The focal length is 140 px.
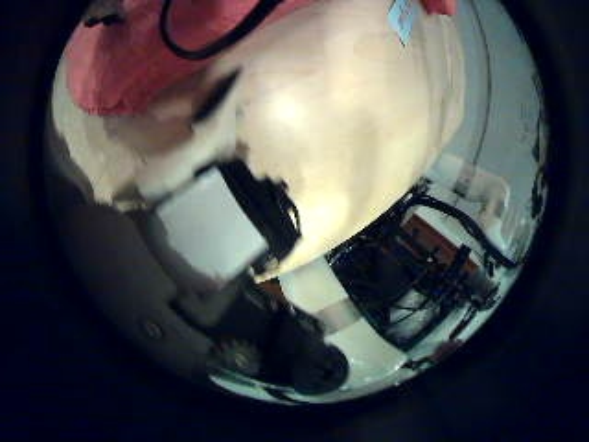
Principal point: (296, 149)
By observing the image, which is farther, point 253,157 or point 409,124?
point 409,124

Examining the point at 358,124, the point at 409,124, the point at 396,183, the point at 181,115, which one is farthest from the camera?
the point at 396,183

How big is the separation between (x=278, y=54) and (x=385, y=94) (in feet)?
0.335

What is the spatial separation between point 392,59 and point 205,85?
155 millimetres

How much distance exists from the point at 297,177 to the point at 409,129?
160 mm

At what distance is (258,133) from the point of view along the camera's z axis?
82 millimetres

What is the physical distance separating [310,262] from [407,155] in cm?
22.6

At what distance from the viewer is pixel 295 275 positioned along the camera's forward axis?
0.170 m

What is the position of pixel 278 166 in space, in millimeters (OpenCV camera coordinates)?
(-12, 12, 95)

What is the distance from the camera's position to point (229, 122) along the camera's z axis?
7.3 cm

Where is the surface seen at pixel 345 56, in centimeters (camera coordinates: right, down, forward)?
(3.4, -6.6, 8.4)

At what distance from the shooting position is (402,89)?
118mm

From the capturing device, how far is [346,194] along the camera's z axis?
0.138 metres

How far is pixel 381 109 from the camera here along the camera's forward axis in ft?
0.378

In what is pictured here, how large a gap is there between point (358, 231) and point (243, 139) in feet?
0.721

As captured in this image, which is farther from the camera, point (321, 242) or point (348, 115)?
point (321, 242)

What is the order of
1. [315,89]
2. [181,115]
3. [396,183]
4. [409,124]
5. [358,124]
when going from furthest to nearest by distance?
1. [396,183]
2. [409,124]
3. [358,124]
4. [315,89]
5. [181,115]

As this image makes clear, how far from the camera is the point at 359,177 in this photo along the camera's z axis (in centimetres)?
13.7

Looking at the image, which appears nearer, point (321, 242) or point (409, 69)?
point (409, 69)

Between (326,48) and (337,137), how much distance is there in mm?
64

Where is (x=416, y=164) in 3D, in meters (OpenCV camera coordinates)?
(0.217, 0.028, 0.201)

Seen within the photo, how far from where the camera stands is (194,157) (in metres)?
0.071

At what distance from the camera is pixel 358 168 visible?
0.130 metres
